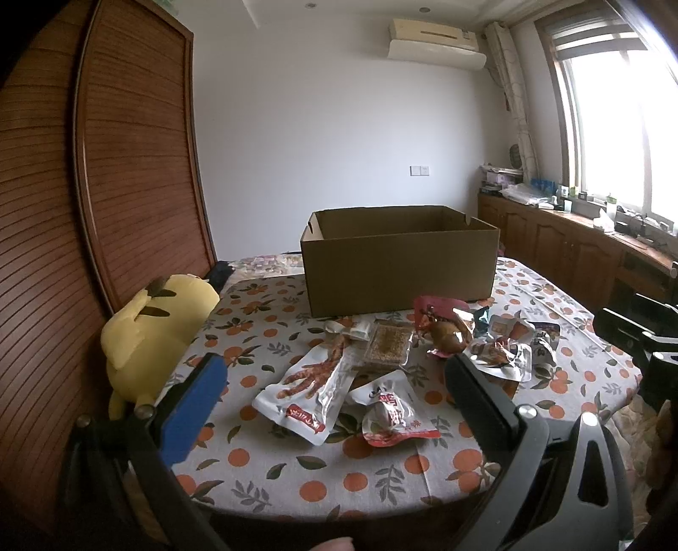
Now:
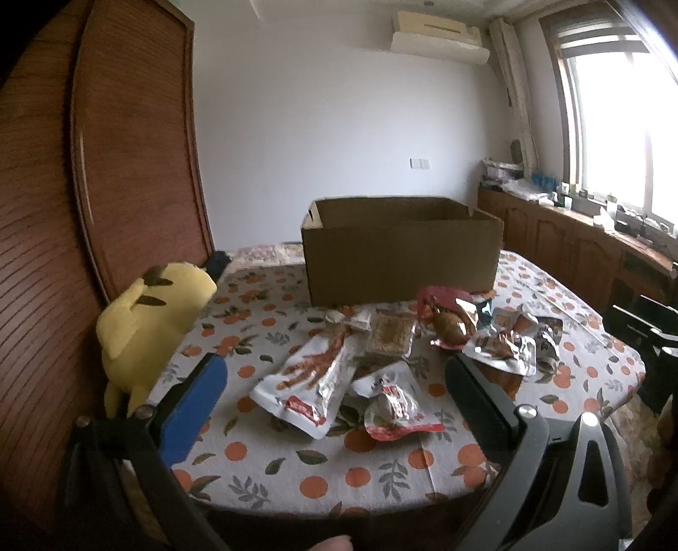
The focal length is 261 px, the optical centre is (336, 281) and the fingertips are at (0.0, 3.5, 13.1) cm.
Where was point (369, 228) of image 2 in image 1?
[365, 240]
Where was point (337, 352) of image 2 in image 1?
[336, 361]
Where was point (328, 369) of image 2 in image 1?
[328, 378]
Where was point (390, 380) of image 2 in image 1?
[388, 389]
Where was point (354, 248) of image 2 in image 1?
[352, 260]
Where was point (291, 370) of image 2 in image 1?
[292, 379]
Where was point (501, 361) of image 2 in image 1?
[496, 368]
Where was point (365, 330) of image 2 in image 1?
[363, 340]
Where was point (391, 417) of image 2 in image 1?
[388, 424]
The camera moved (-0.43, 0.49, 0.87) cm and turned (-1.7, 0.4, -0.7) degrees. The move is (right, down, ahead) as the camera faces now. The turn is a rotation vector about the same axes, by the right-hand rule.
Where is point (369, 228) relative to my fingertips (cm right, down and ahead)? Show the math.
In image 1: (365, 240)
Lens distortion: small
Without the rotation = (365, 240) rotated by (1.7, -0.4, 0.7) degrees = (364, 232)
Shift in x = 364 - 369 = -5 px, too small to triangulate
Depth by eye: about 33.5 cm
Right of the camera = (x - centre x) * depth / focal length = (369 - 336) * 33.5 / 261 = 4.2 cm
Down from the camera = (y - centre y) * depth / focal length = (228 - 281) * 33.5 / 261 = -6.8 cm
Offset = (right, down, depth) - fingertips = (4.2, -6.8, 33.5) - (0.0, 3.5, 13.1) = (4.2, -10.3, 20.4) cm
Is that point where the fingertips would close? no
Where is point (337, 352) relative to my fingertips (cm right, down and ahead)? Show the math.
In image 1: (336, 361)
Lens distortion: small
Without the rotation = (336, 361) rotated by (1.7, -0.4, 0.7) degrees = (333, 353)
Shift in x = 333 - 337 = -4 px, too small to triangulate
Depth by eye: about 27.7 cm
Right of the camera: about 0.1 cm
Down from the camera: about 7.7 cm
Offset = (right, down, depth) - fingertips = (0.1, 7.7, 27.7) - (0.0, 3.5, 13.1) = (0.1, 4.2, 14.6) cm
Is that point where the fingertips would close? no
